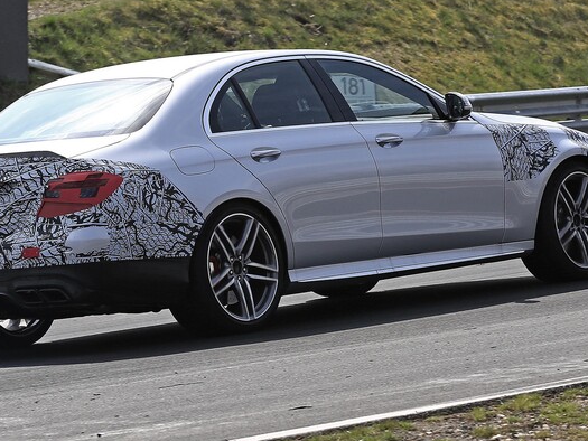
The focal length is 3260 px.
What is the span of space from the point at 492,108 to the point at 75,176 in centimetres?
1894

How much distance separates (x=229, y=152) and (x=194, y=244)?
0.80m

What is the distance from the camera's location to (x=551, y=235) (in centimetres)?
2018

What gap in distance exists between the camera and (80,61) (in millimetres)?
37745

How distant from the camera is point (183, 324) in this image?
674 inches

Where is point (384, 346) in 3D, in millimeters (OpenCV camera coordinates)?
(448, 622, 16136)

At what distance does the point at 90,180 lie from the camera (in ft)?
52.4

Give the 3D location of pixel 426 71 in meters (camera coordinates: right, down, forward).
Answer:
(1.73, -1.96, 42.73)

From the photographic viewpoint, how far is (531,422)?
11883mm

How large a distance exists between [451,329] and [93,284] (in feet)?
7.12

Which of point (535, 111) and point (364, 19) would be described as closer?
point (535, 111)

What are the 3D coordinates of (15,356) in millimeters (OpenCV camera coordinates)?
(-1502, 733, 17569)

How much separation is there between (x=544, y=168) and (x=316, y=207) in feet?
9.35

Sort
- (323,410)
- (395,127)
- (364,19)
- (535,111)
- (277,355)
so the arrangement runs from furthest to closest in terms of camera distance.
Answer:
(364,19) → (535,111) → (395,127) → (277,355) → (323,410)

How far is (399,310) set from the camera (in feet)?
62.9

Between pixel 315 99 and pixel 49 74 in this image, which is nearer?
pixel 315 99

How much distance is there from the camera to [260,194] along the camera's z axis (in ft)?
56.3

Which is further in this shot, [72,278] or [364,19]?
[364,19]

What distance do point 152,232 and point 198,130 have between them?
3.46ft

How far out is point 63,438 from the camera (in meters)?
12.2

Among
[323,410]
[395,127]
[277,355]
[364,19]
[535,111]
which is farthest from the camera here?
[364,19]

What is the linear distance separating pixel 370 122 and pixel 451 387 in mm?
5309

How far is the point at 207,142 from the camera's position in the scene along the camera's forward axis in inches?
672
